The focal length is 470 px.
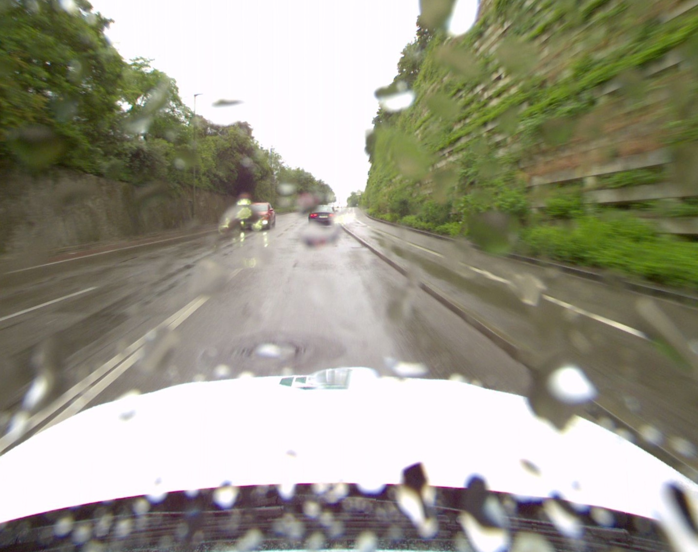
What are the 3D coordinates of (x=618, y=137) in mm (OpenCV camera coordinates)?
(5399, -2800, 9629)

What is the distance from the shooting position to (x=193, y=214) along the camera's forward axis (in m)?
27.5

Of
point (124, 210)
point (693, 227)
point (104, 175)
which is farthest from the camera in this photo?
point (124, 210)

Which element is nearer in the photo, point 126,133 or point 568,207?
point 568,207

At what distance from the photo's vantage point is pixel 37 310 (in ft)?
22.6

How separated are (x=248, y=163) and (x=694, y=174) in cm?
3213

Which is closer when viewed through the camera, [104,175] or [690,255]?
[690,255]

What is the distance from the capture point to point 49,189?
14.3m

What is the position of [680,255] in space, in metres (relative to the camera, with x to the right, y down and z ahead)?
(4.75, -0.35, 7.25)

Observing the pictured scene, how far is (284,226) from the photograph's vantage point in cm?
3096

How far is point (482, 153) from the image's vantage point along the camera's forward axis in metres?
16.8

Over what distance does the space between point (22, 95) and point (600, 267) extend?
14679mm

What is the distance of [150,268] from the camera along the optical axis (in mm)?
11407

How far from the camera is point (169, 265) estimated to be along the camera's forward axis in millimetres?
11639

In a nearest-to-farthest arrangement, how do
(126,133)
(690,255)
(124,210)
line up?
(690,255)
(124,210)
(126,133)

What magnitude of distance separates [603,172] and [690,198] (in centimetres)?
253

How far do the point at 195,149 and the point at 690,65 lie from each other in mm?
24618

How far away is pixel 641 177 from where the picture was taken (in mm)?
8978

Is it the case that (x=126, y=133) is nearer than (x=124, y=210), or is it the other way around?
(x=124, y=210)

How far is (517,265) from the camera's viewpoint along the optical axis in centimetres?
1028

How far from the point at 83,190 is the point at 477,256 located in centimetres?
1388

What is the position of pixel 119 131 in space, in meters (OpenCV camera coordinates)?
(-11.29, -6.93, 21.34)

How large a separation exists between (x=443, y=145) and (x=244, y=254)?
1246 cm
